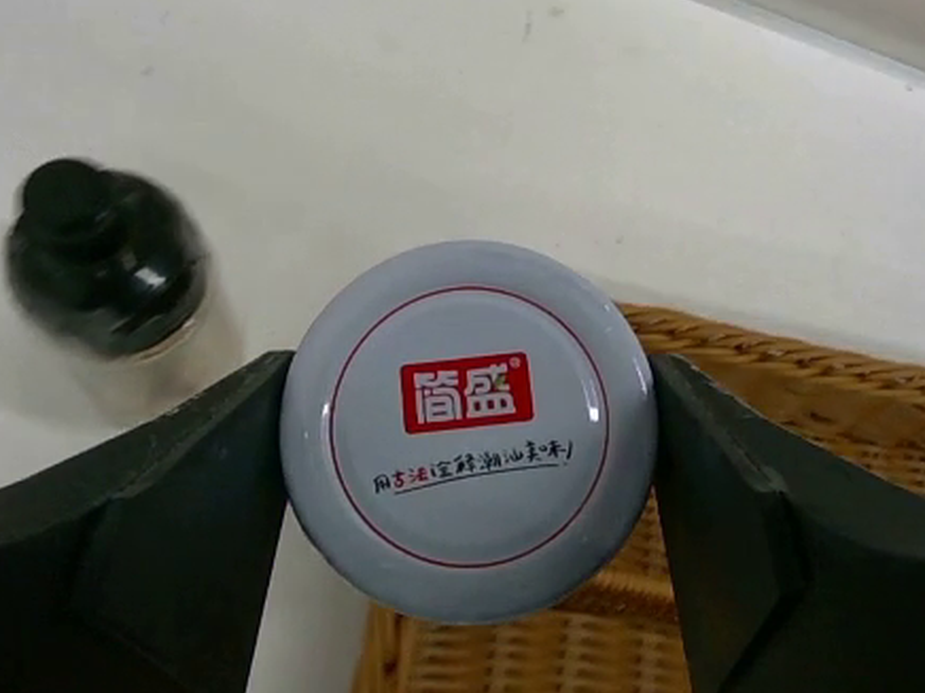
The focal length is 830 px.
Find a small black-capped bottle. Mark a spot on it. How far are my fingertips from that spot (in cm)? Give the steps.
Where the fingertips would meet: pixel (471, 373), depth: about 14.9 cm
Small black-capped bottle: pixel (111, 270), depth: about 24.6 cm
Ahead = object depth - fingertip depth = 24.6 - 14.9 = 9.7 cm
Right of the fingertips: about -11.1 cm
Down from the fingertips: about -2.0 cm
Distance = sqrt(ahead^2 + right^2 + down^2) = sqrt(9.7^2 + (-11.1)^2 + (-2.0)^2) = 14.9 cm
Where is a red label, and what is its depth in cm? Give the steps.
Location: (467, 391)
Edges: (401, 400), (530, 385)
Size in pixels = sqrt((530 - 401)^2 + (400 - 385)^2) = 130 px
Actual size: about 2.1 cm
Distance from the camera = focal length * actual size / size in pixels = 830 * 2.1 / 130 = 13.4 cm
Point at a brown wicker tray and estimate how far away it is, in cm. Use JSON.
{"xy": [571, 691], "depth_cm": 31.5}
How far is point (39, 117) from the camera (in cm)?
39.1
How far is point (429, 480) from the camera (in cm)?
13.1
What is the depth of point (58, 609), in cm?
7.1
